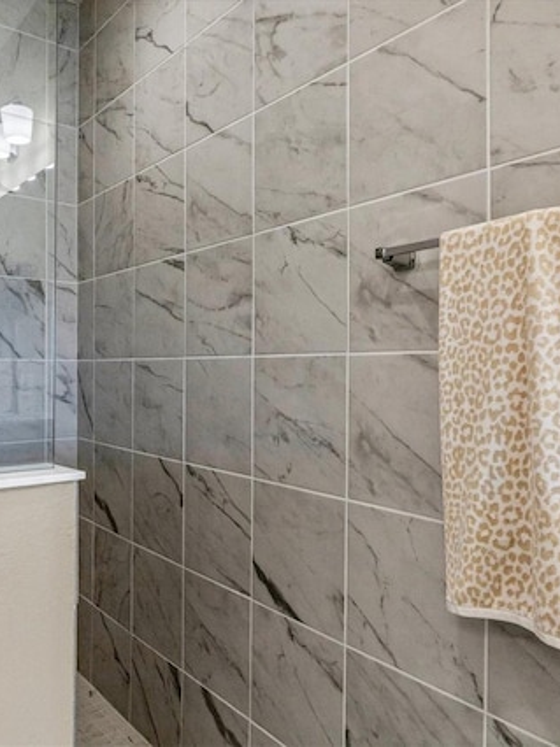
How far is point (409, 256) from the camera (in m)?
1.161
